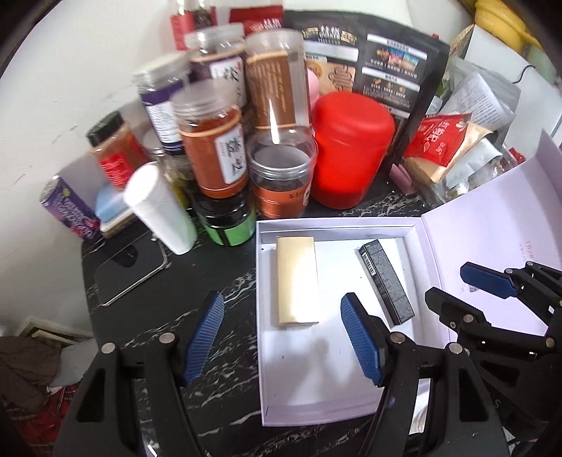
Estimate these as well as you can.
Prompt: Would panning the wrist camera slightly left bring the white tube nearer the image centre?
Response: yes

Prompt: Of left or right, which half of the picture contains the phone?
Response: left

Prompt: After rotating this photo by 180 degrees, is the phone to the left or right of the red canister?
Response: right

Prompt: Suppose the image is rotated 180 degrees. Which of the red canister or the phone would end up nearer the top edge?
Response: the phone

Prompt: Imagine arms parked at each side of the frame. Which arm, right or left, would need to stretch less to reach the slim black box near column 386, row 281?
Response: right

